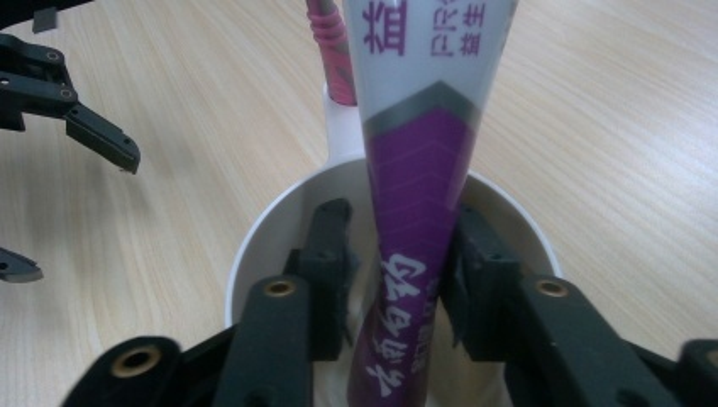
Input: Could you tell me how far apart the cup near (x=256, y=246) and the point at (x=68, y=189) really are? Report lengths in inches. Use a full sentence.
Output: The vector from the cup near (x=256, y=246) to the point at (x=68, y=189) has a length of 9.0 in.
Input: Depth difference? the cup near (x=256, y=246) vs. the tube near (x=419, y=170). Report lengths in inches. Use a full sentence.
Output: Seen from the camera, the cup near (x=256, y=246) lies further off than the tube near (x=419, y=170) by about 1.0 in.
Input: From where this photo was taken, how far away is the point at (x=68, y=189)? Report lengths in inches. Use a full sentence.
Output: In camera coordinates, the point at (x=68, y=189) has a depth of 9.4 in.
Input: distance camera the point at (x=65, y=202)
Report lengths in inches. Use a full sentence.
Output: In camera coordinates, the point at (x=65, y=202) has a depth of 9.1 in.
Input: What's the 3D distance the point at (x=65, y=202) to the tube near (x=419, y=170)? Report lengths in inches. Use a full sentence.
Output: In the real scene, the point at (x=65, y=202) and the tube near (x=419, y=170) are separated by 10.3 in, point to point.
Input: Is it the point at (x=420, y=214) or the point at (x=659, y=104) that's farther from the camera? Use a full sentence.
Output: Checking the point at (x=420, y=214) against the point at (x=659, y=104), the farther from the camera turns out to be the point at (x=659, y=104).
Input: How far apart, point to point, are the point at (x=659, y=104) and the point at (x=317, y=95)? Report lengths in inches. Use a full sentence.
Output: A string stretched from the point at (x=659, y=104) to the point at (x=317, y=95) would measure 9.3 in.
